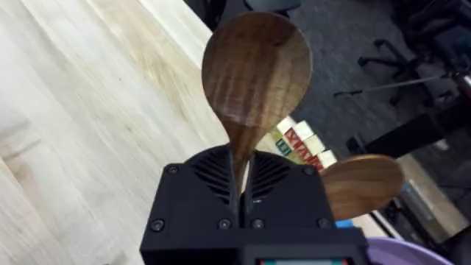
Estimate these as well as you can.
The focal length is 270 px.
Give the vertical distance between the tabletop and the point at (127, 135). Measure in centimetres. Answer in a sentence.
It's 0.0 cm up.

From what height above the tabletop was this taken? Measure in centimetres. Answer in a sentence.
It's 39.9 cm up.

